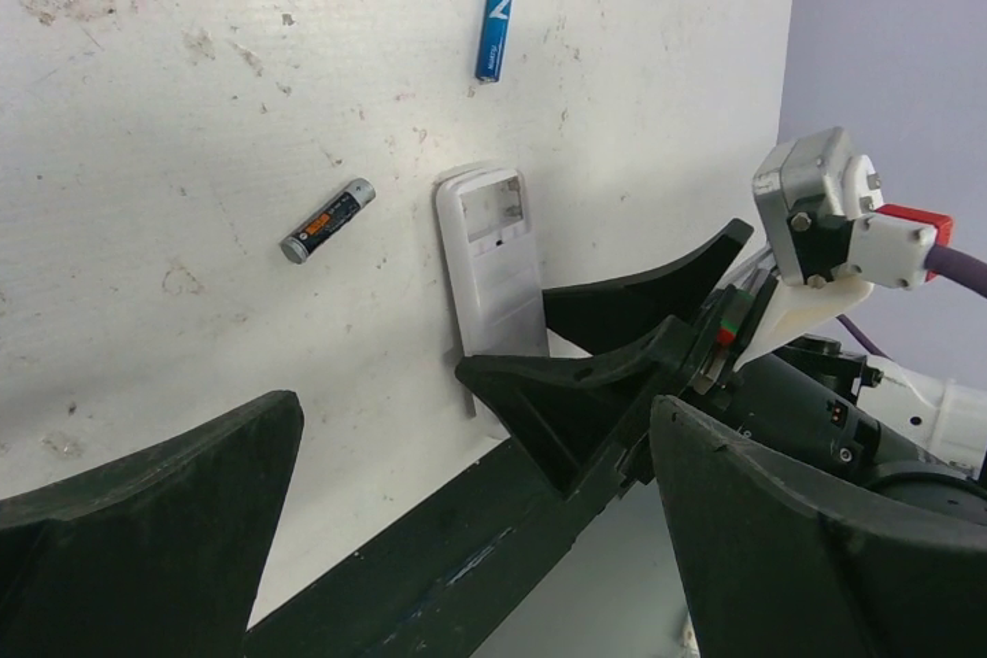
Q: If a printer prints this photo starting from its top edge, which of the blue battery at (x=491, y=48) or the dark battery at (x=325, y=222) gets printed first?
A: the blue battery
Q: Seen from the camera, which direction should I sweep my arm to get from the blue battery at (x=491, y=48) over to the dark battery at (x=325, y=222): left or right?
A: left
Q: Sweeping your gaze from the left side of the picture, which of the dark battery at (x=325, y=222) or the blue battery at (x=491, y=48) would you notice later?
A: the blue battery
